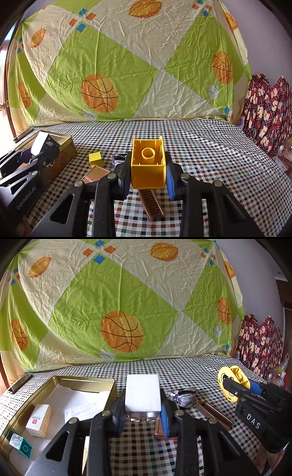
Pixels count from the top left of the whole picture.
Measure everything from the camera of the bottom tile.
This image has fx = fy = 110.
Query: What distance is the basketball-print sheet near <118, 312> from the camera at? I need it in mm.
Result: In this image, the depth of the basketball-print sheet near <118, 312> is roughly 356 mm.
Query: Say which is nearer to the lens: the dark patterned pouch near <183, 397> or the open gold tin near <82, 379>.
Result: Of the dark patterned pouch near <183, 397> and the open gold tin near <82, 379>, nearest the camera position is the dark patterned pouch.
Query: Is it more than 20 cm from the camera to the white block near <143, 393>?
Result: no
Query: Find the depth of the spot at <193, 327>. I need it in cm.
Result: Measured from the camera, the spot at <193, 327> is 44.0 cm away.
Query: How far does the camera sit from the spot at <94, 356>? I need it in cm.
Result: The spot at <94, 356> lies at roughly 42.2 cm from the camera.
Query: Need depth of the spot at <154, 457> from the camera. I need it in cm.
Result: The range from the camera to the spot at <154, 457> is 12.3 cm.
